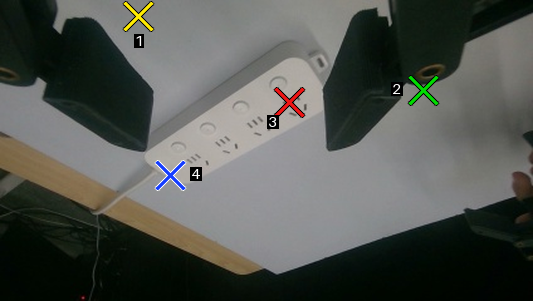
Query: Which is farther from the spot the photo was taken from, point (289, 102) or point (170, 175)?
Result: point (170, 175)
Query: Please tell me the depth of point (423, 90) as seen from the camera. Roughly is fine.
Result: around 29 cm
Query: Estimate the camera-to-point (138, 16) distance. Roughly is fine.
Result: around 22 cm
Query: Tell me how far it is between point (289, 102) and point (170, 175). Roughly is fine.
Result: around 17 cm
